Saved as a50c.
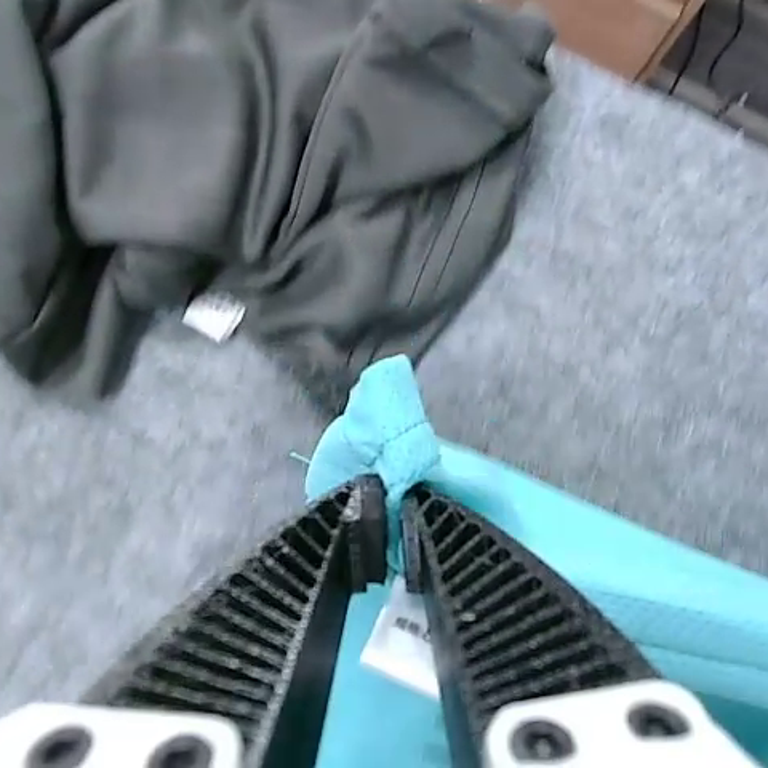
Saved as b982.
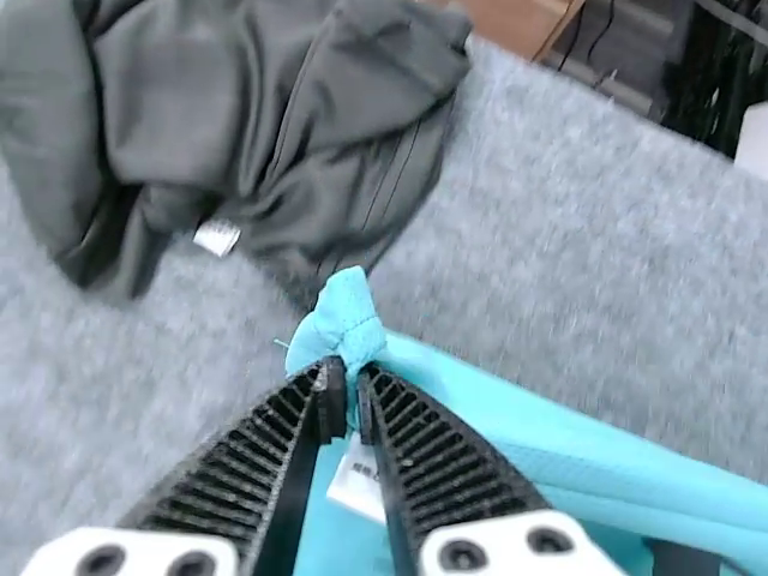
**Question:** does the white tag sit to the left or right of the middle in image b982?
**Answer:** Left

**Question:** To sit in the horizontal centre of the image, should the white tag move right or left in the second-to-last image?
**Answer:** Right

